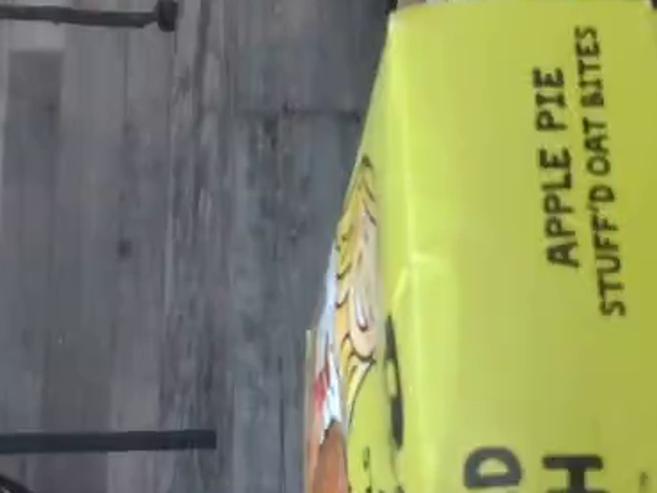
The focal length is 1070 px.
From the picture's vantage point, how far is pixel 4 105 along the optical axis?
44.32 inches

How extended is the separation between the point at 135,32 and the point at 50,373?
0.39 meters

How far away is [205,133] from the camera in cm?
112.9

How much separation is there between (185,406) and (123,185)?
244mm

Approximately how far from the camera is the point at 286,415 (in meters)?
1.02

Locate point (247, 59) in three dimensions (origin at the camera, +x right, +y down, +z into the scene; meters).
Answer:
(-0.087, -0.199, 1.165)

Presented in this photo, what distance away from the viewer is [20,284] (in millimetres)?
1053

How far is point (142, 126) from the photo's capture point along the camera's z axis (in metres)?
1.13

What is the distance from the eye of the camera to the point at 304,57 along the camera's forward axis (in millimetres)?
1170

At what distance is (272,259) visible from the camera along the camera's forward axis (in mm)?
1081

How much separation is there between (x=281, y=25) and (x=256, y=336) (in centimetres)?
35.2

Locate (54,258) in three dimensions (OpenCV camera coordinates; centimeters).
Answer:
(-27.5, 1.1, 106.6)

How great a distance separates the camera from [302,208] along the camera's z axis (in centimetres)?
110.5

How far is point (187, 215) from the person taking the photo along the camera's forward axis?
1093 mm

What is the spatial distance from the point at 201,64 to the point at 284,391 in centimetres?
36.9

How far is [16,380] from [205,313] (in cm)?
19.3

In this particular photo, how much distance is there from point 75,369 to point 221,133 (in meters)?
0.29

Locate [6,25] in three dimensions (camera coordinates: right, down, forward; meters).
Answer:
(-0.345, -0.235, 1.162)
